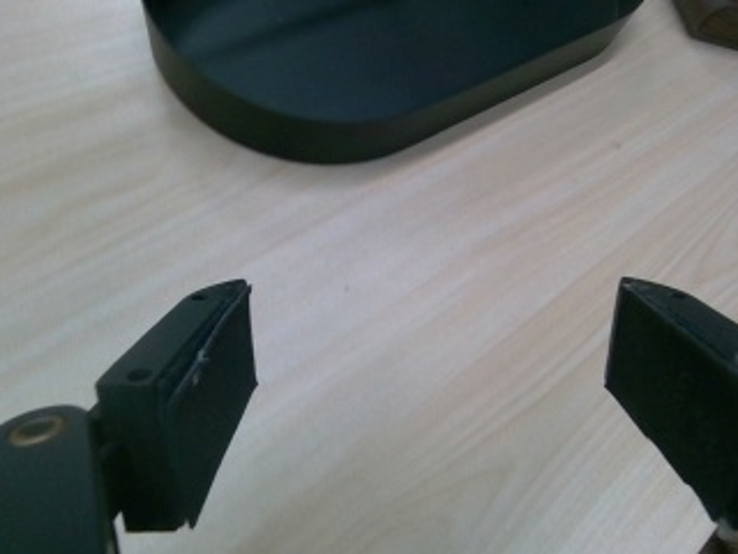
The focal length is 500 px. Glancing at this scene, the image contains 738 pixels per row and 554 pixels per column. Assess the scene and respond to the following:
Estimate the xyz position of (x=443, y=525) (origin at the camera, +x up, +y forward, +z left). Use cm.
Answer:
(-8.6, 17.3, -2.6)

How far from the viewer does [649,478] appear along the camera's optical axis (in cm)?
19.4

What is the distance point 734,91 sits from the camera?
12.09 inches

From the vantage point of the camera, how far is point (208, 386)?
0.078 meters

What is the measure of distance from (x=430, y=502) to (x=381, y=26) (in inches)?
8.91

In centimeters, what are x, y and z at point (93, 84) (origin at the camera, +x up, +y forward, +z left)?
(8.1, 21.2, 11.5)

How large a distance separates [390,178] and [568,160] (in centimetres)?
9.7

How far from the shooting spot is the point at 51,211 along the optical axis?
188mm

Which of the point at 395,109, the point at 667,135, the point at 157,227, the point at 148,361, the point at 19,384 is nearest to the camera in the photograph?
the point at 148,361

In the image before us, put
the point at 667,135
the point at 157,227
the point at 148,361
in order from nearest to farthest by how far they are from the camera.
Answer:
the point at 148,361 → the point at 157,227 → the point at 667,135

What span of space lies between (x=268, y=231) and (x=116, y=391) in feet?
0.464

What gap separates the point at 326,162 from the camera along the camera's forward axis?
217 millimetres

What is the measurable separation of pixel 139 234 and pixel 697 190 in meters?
0.276

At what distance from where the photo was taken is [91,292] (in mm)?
179

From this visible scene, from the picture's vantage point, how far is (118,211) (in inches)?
7.58

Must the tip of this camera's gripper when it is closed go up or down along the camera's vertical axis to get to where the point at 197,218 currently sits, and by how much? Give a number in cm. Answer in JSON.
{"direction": "up", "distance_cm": 3.1}

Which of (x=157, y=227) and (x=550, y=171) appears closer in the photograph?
(x=157, y=227)

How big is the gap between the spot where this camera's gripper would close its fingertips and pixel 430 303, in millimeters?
92

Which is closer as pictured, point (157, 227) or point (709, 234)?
point (157, 227)

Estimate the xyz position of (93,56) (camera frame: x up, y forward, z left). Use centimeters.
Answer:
(9.5, 21.7, 11.8)

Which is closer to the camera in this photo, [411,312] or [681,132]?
[411,312]

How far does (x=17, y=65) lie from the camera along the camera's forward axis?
20.8 cm

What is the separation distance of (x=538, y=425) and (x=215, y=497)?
0.396ft

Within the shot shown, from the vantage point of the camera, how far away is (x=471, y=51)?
0.875 ft

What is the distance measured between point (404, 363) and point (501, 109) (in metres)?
0.146

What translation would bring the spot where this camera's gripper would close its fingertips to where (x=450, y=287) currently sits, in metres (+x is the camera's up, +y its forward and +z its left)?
(0.003, 0.096, -0.022)

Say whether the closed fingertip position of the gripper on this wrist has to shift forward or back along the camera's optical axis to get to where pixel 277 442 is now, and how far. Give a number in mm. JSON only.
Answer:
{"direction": "forward", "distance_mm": 60}
